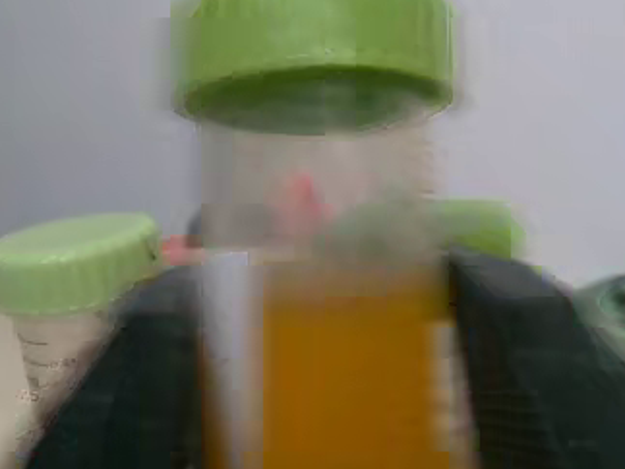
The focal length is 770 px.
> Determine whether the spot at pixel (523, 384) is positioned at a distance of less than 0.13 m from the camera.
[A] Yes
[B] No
[A]
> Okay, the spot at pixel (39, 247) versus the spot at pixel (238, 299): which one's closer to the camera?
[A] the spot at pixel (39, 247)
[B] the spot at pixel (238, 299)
[B]
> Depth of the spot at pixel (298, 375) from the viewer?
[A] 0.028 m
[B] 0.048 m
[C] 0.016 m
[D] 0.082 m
[D]
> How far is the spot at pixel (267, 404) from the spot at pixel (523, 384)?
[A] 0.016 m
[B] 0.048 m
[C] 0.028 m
[C]
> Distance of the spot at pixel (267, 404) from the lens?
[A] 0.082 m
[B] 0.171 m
[A]
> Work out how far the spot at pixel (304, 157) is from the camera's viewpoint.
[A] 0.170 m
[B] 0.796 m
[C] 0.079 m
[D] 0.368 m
[C]
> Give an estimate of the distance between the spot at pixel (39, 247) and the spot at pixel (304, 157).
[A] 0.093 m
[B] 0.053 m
[A]
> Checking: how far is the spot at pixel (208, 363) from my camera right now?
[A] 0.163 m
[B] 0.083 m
[B]
